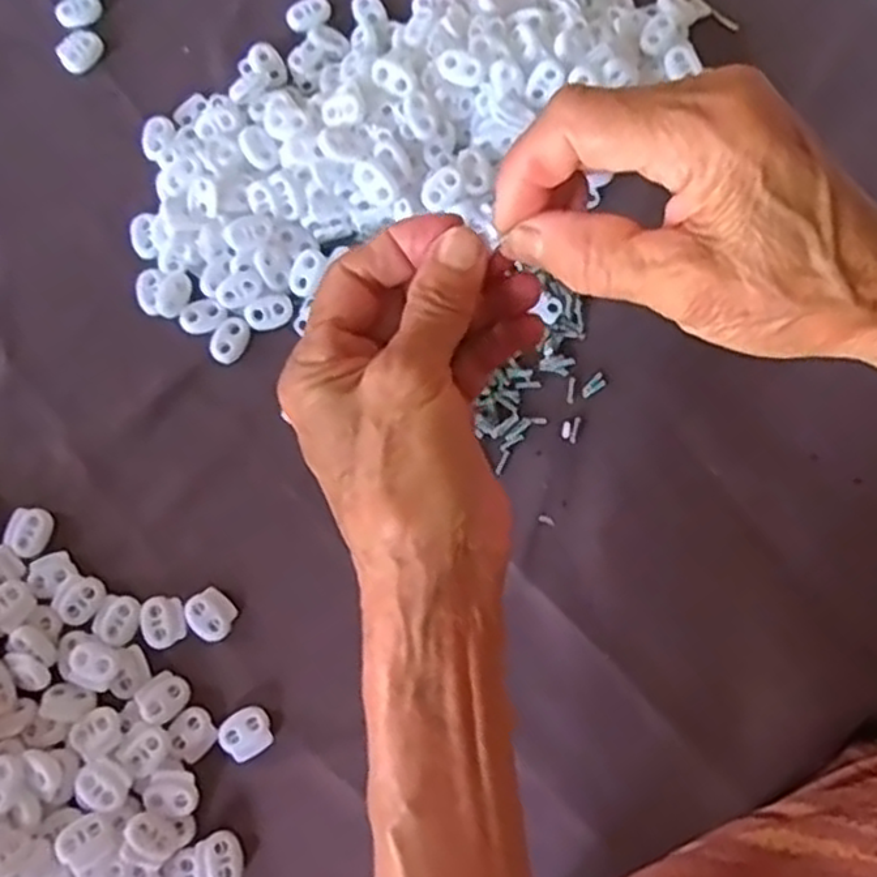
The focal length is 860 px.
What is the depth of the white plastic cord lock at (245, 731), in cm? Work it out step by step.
Edge pixels: (222, 749), (270, 717)
Actual size ≈ 2.5 cm
Apparent size = √((270 − 222)² + (749 − 717)²) = 58 px
Depth = focal length × actual size ÷ apparent size = 860 × 2.5 ÷ 58 = 37.1 cm
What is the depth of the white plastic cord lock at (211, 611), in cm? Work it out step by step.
Edge pixels: (190, 597), (228, 635)
Actual size ≈ 2.4 cm
Apparent size = √((228 − 190)² + (635 − 597)²) = 54 px
Depth = focal length × actual size ÷ apparent size = 860 × 2.4 ÷ 54 = 38.2 cm
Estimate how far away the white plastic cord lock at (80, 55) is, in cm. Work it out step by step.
Edge pixels: (62, 66), (99, 35)
Actual size ≈ 2.4 cm
Apparent size = √((99 − 62)² + (66 − 35)²) = 48 px
Depth = focal length × actual size ÷ apparent size = 860 × 2.4 ÷ 48 = 43.0 cm
